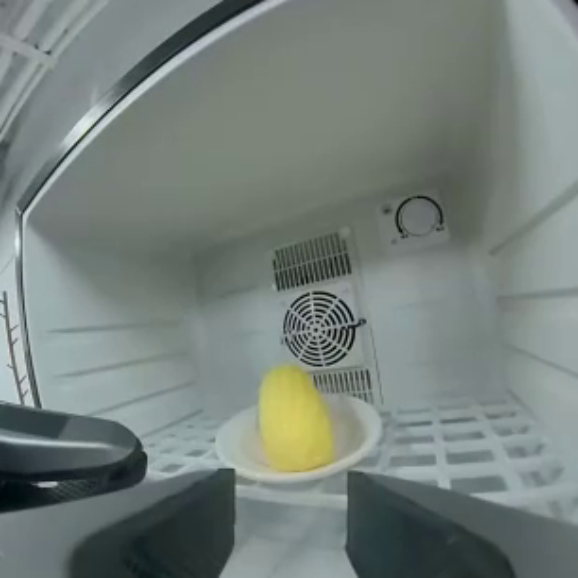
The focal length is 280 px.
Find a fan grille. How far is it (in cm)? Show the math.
Location: (318, 325)
Edge pixels: (285, 312), (352, 346)
Size in the image = sqrt((352 - 285)^2 + (346 - 312)^2) = 75 px
Physical size ≈ 8.5 cm
Depth = focal length * physical size / size in the image = 280 * 8.5 / 75 = 31.7 cm
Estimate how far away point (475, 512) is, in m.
0.062
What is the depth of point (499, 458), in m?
0.134
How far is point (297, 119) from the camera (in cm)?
16.5
